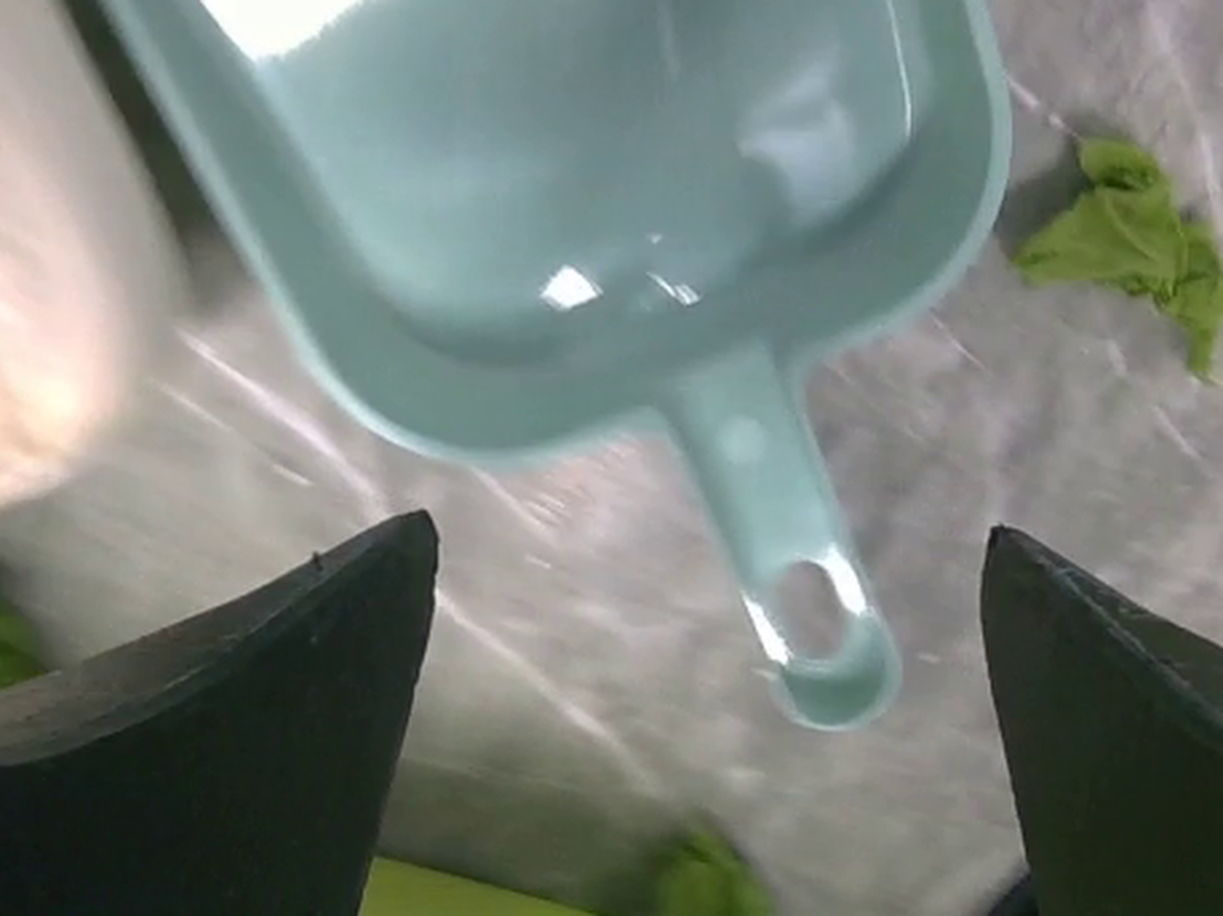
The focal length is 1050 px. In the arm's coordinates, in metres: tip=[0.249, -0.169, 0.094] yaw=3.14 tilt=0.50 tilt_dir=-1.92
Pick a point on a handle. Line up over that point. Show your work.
Handle: at (738, 425)
Spot straight below the gripper: (655, 341)
Offset right in the picture ~ 0.016 m
Offset up in the picture ~ -0.013 m
Picture right, in the arm's axes = (cos(yaw), sin(yaw)) = (cos(3.14), sin(3.14)) = (-1.000, 0.002)
Picture up, in the arm's axes = (-sin(yaw), cos(yaw)) = (-0.002, -1.000)
Move = offset right * picture right + offset up * picture up = 0.016 * (-1.000, 0.002) + (-0.013) * (-0.002, -1.000) = (-0.016, 0.013) m
Goal = tip + move = (0.249, -0.169) + (-0.016, 0.013) = (0.233, -0.156) m
Length of the move = sqrt((-0.016)**2 + 0.013**2) = 0.021 m
Lined up before moving (within 0.02 m)? 0.021 >= 0.02, so no
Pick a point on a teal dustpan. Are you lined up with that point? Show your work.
Teal dustpan: at (583, 94)
Spot straight below the gripper: (655, 341)
Offset right in the picture ~ -0.012 m
Offset up in the picture ~ 0.052 m
Picture right, in the arm's axes = (cos(yaw), sin(yaw)) = (cos(3.14), sin(3.14)) = (-1.000, 0.002)
Picture up, in the arm's axes = (-sin(yaw), cos(yaw)) = (-0.002, -1.000)
Move = offset right * picture right + offset up * picture up = -0.012 * (-1.000, 0.002) + 0.052 * (-0.002, -1.000) = (0.012, -0.052) m
Goal = tip + move = (0.249, -0.169) + (0.012, -0.052) = (0.261, -0.221) m
Length of the move = sqrt(0.012**2 + (-0.052)**2) = 0.053 m
Lined up (within 0.02 m)? 0.053 >= 0.02, so no
